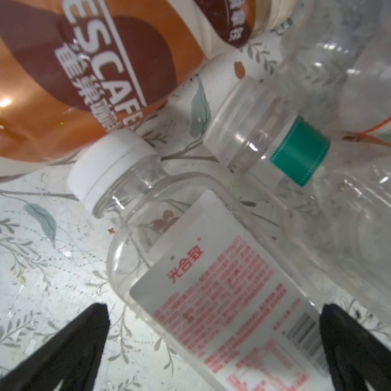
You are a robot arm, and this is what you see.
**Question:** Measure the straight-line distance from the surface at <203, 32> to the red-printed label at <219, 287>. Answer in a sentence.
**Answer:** The Euclidean distance from the surface at <203, 32> to the red-printed label at <219, 287> measures 9.8 centimetres.

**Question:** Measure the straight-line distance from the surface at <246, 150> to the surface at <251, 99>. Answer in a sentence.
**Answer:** The Euclidean distance from the surface at <246, 150> to the surface at <251, 99> measures 2.0 centimetres.

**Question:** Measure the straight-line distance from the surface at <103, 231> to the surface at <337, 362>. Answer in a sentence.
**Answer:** The Euclidean distance from the surface at <103, 231> to the surface at <337, 362> measures 12.9 centimetres.

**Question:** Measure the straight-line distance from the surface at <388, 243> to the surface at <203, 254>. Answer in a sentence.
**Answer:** The Euclidean distance from the surface at <388, 243> to the surface at <203, 254> measures 7.2 centimetres.

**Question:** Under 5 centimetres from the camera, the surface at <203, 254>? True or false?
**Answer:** False

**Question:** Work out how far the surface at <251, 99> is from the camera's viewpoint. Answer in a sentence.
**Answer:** The surface at <251, 99> sits 9.2 centimetres from the camera.

